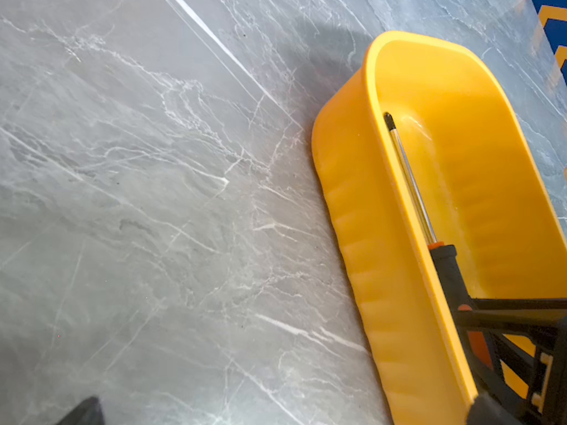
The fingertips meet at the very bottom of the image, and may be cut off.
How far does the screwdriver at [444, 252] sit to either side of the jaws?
right by 104 millimeters
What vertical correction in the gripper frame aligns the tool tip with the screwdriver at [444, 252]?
down by 50 millimeters
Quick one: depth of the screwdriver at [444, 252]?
249 millimeters
